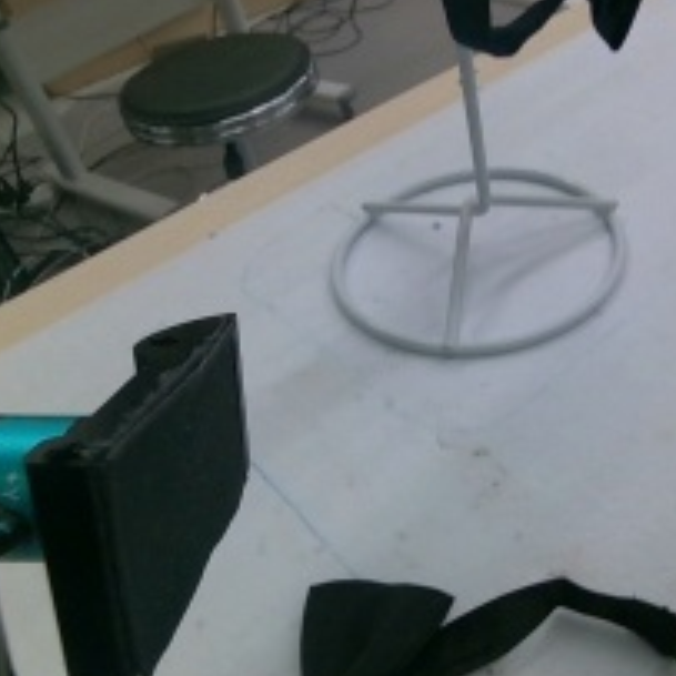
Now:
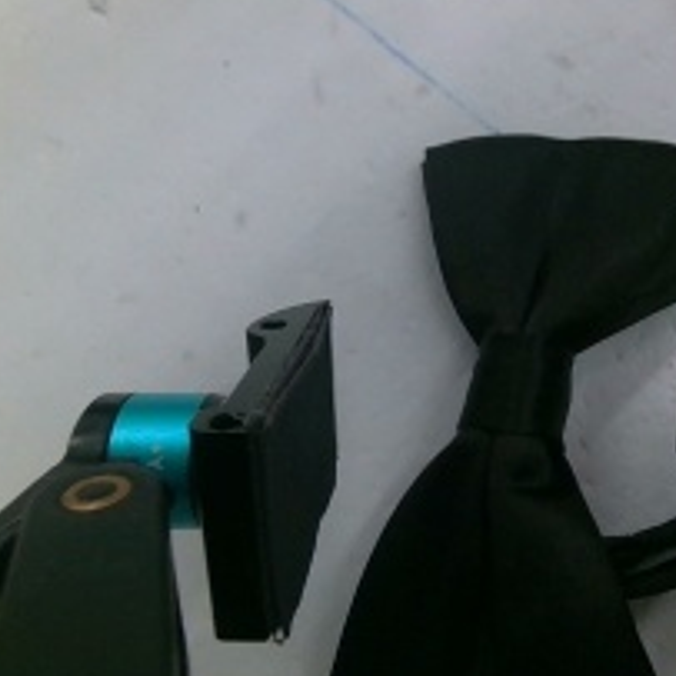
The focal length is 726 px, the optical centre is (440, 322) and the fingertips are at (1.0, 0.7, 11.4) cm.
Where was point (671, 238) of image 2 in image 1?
[430, 645]
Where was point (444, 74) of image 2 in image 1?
[334, 541]
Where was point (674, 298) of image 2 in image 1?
out of view
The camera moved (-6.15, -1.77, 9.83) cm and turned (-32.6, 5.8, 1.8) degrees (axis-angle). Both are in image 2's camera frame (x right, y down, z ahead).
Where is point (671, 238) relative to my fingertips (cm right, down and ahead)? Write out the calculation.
In image 1: (430, 645)
Lens distortion: small
Without the rotation = (430, 645) rotated by (32.6, -5.8, -1.8) degrees = (361, 214)
Parallax in x = 361 - 671 = -310 px
Pixels from centre = 361 - 440 = -79 px
Depth = (focal length · move right - pixels from centre · move ahead) / parallax = (726 · (-6.15) - (-79) · 9.83) / (-310) = (-4464.9 - (-776.57)) / (-310) = -3688.33 / (-310) = 11.9 cm
Right of the camera = (x - centre x) · depth / focal length = (671 - 440) · 11.9 / 726 = 3.8 cm
Down from the camera = (y - centre y) · depth / focal length = (238 - 322) · 11.9 / 726 = -1.4 cm
From the fingertips = (right, down, depth) - fingertips = (3.8, -1.4, 11.9) - (1.0, 0.7, 11.4) = (2.8, -2.1, 0.5) cm
Between the fingers? no
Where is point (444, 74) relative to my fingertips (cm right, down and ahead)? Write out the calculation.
In image 1: (334, 541)
Lens distortion: small
Without the rotation = (334, 541) rotated by (32.6, -5.8, -1.8) degrees = (257, 121)
Parallax in x = 257 - 444 = -187 px
Pixels from centre = 257 - 440 = -183 px
Depth = (focal length · move right - pixels from centre · move ahead) / parallax = (726 · (-6.15) - (-183) · 9.83) / (-187) = (-4464.9 - (-1798.89)) / (-187) = -2666.01 / (-187) = 14.3 cm
Right of the camera = (x - centre x) · depth / focal length = (444 - 440) · 14.3 / 726 = 0.1 cm
Down from the camera = (y - centre y) · depth / focal length = (74 - 322) · 14.3 / 726 = -4.9 cm
From the fingertips = (right, down, depth) - fingertips = (0.1, -4.9, 14.3) - (1.0, 0.7, 11.4) = (-0.9, -5.6, 2.9) cm
Between the fingers? no
